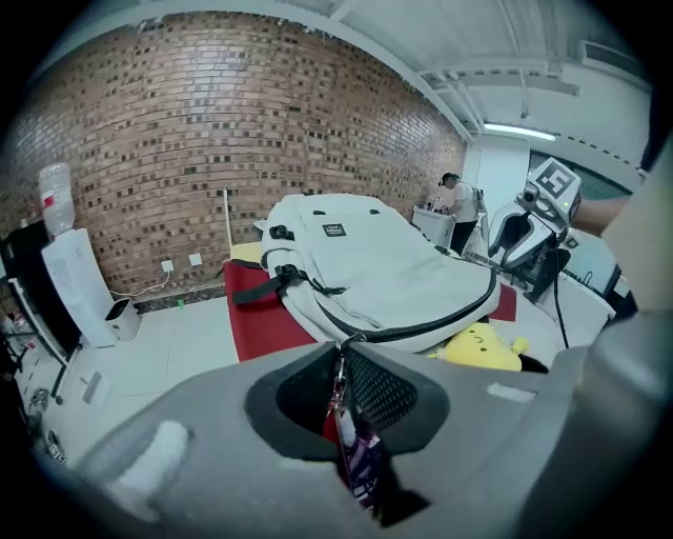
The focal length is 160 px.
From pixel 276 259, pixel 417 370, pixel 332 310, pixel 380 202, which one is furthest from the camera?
pixel 380 202

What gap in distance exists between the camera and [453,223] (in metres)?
2.126

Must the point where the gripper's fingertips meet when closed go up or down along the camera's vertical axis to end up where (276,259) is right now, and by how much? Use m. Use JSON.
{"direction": "up", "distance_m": 0.063}

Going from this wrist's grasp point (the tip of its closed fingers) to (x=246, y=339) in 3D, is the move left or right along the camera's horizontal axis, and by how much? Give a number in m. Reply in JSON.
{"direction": "left", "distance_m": 0.114}

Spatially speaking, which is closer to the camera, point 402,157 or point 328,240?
point 328,240

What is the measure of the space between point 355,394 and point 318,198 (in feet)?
1.315

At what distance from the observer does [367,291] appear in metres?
0.209

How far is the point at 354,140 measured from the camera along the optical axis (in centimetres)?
126.9

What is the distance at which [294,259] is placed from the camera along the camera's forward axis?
0.262 metres

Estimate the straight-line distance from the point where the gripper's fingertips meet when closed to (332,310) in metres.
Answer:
0.075

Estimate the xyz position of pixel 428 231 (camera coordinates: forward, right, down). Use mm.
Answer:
(2086, 1294, -493)

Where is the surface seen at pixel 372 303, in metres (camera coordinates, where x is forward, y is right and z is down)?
(0.191, 0.042, 0.048)

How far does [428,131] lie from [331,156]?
1.686 m

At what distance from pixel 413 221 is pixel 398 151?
1.059 meters

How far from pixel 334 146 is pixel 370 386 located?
62.68 inches

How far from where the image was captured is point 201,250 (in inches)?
39.66

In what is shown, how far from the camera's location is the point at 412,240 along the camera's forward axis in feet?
1.069

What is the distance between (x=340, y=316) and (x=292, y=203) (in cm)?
30.1

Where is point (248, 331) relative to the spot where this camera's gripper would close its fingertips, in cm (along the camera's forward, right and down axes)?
(5.9, -11.7, 2.6)

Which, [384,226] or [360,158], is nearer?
[384,226]

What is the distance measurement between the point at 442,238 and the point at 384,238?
2.317m

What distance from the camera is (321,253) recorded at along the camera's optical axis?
0.259m

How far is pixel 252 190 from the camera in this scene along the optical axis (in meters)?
1.045

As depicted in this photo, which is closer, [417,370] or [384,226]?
[417,370]

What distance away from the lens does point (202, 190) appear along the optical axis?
2.770 ft

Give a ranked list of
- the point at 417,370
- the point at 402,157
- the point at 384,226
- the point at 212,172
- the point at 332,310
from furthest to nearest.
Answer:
the point at 402,157 > the point at 212,172 > the point at 384,226 > the point at 332,310 > the point at 417,370

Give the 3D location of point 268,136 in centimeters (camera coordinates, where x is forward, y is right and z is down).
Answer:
(91.6, -51.2, -94.4)
